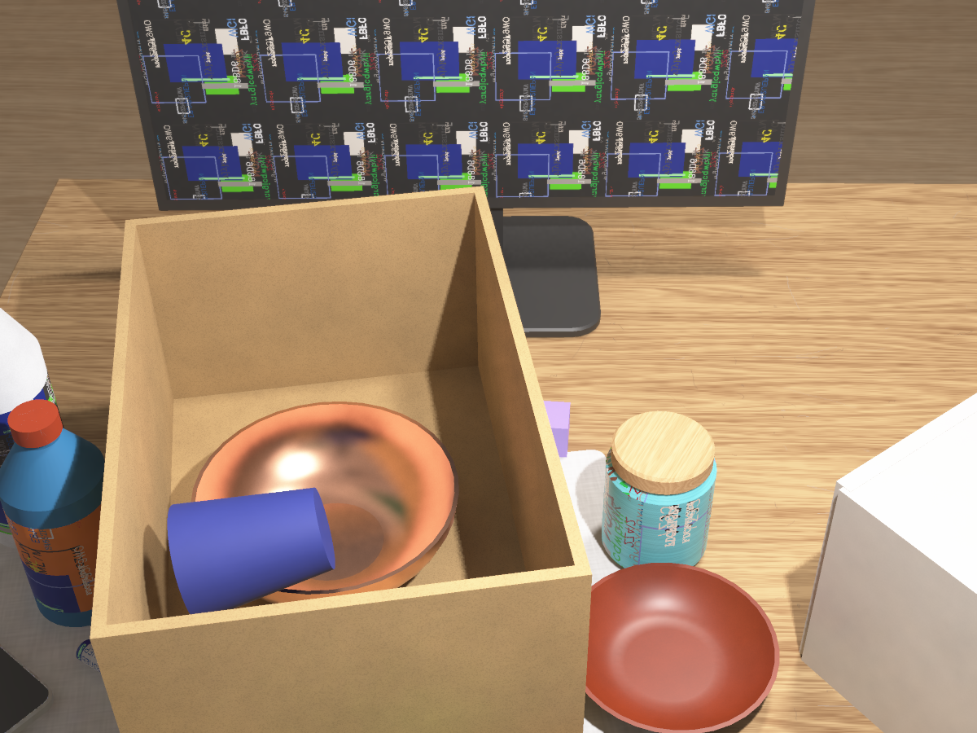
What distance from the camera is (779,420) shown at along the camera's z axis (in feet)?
3.46

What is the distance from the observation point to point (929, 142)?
2834 millimetres

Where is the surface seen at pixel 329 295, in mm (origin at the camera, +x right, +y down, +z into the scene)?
(-122, -54, 1035)

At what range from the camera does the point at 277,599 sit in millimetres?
864

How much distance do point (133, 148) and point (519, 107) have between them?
1946 millimetres

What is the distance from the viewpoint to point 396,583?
875 mm

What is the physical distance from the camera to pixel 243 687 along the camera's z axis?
73.1 centimetres

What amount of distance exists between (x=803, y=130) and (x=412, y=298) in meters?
2.02

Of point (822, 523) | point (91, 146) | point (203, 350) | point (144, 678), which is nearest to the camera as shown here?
point (144, 678)

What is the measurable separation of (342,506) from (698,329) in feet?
1.15

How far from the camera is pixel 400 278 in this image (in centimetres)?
103.5

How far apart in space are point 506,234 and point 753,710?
1.744 feet

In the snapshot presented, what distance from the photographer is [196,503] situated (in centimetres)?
83.0

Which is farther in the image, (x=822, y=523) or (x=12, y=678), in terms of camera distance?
(x=822, y=523)

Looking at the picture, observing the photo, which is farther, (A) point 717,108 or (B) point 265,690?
(A) point 717,108

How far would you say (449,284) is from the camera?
1.05m

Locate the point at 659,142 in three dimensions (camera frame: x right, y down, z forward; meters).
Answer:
(0.140, -0.183, 1.105)
